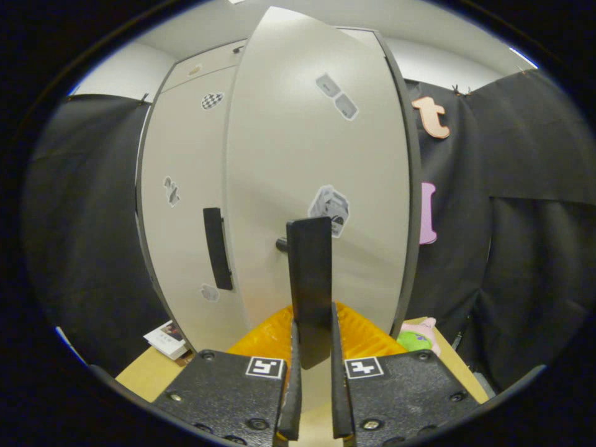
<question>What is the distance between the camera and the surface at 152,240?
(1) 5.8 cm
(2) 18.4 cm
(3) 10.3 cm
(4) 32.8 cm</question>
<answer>4</answer>
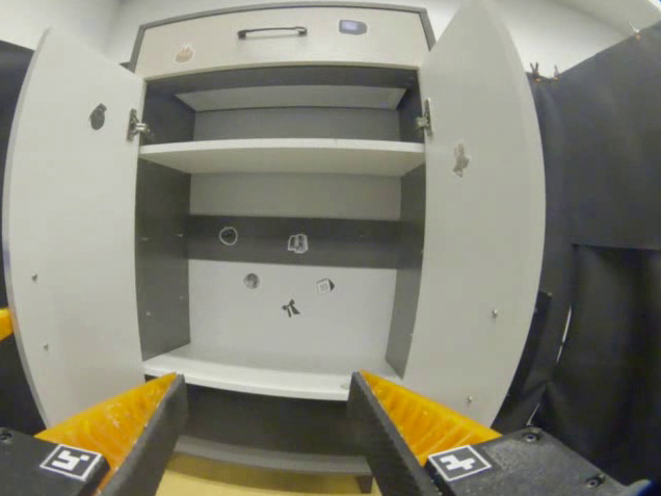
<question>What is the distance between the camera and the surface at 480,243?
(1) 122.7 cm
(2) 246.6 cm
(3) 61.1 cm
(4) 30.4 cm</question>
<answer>4</answer>
